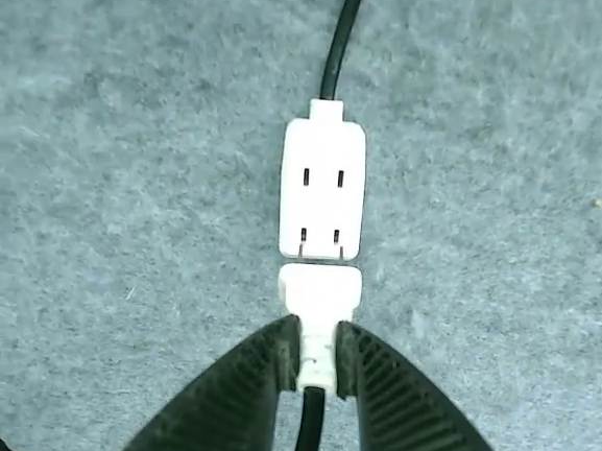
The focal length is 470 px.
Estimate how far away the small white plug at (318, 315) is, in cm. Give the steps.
Physical size ≈ 3.4 cm
Edge pixels: (315, 387), (321, 266)
Size in the image = √((321 - 315)² + (387 - 266)²) = 121 px
Distance = focal length × physical size / size in the image = 470 × 3.4 / 121 = 13.2 cm
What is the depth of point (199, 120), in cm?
17.5
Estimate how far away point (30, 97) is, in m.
0.173
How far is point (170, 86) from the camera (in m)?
0.171
